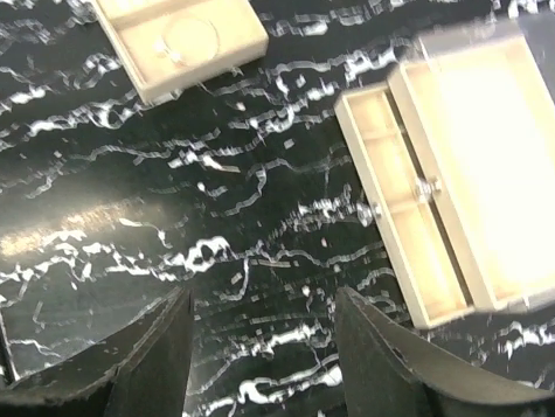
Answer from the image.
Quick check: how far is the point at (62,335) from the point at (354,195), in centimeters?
Measured in 3D, the distance from the point at (62,335) to the point at (354,195) is 29.3 centimeters.
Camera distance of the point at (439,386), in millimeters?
From where the picture was taken, the point at (439,386) is about 69 millimeters away.
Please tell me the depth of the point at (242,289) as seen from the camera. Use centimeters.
The estimated depth of the point at (242,289) from the camera is 41.1 centimeters.
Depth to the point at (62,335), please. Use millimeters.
In this image, the depth of the point at (62,335) is roughly 377 millimeters.
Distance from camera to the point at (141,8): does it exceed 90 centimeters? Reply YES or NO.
NO.
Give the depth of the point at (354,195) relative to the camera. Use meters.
Looking through the camera, the point at (354,195) is about 0.450 meters away.
